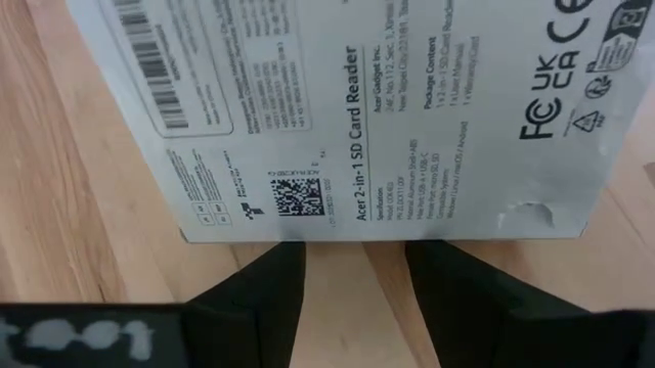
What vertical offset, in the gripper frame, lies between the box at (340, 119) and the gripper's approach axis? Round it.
Up by 2 inches.
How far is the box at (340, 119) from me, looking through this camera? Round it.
Approximately 3 inches.
